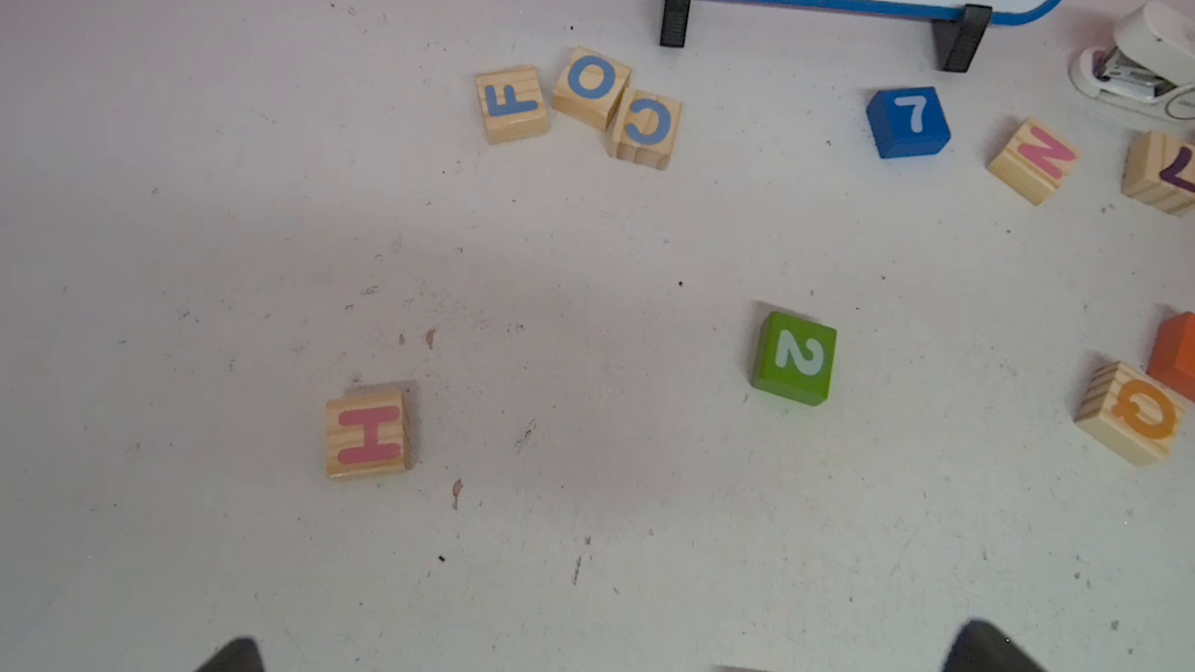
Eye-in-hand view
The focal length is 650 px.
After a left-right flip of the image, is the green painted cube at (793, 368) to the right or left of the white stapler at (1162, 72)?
Right.

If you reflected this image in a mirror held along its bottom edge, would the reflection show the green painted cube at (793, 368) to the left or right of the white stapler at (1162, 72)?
Left.

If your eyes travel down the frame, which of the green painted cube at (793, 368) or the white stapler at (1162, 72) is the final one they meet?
The green painted cube.

